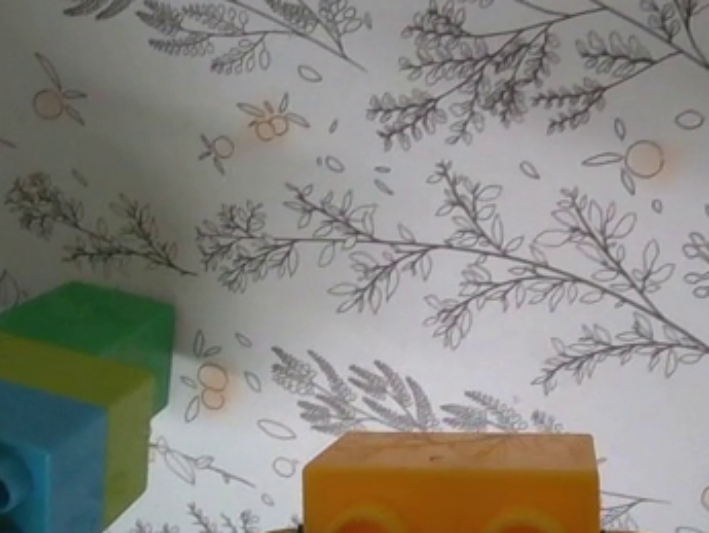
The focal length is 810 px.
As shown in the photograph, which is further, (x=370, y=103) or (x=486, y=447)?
(x=370, y=103)

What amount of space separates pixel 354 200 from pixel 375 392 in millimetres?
52

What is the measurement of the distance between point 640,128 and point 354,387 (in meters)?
0.101

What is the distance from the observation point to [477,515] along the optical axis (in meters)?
0.082

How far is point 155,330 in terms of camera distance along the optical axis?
221 mm

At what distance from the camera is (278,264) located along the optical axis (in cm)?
22.0

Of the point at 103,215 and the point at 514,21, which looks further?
the point at 103,215

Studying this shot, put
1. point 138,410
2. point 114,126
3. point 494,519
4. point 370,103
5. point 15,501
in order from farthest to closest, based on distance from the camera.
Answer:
1. point 114,126
2. point 370,103
3. point 138,410
4. point 15,501
5. point 494,519

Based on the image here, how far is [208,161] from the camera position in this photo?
0.722 feet

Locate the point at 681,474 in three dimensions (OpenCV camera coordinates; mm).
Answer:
(84, 54, 199)

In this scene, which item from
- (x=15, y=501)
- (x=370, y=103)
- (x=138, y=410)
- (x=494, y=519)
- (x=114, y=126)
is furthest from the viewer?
(x=114, y=126)

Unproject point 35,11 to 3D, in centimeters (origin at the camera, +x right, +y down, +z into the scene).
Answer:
(-8.5, -6.9, 22.6)

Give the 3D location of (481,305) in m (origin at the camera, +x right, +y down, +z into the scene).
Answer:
(0.033, 0.010, 0.206)

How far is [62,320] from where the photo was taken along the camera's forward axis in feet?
0.693

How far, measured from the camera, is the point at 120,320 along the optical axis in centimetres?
21.5

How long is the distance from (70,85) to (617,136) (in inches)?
5.76

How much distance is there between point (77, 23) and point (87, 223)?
0.177 feet

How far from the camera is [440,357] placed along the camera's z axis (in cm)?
21.2

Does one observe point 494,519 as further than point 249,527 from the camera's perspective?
No

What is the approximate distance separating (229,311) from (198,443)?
0.041 metres

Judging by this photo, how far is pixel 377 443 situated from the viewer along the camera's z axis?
3.82 inches

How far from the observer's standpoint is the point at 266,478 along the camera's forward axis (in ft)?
0.764
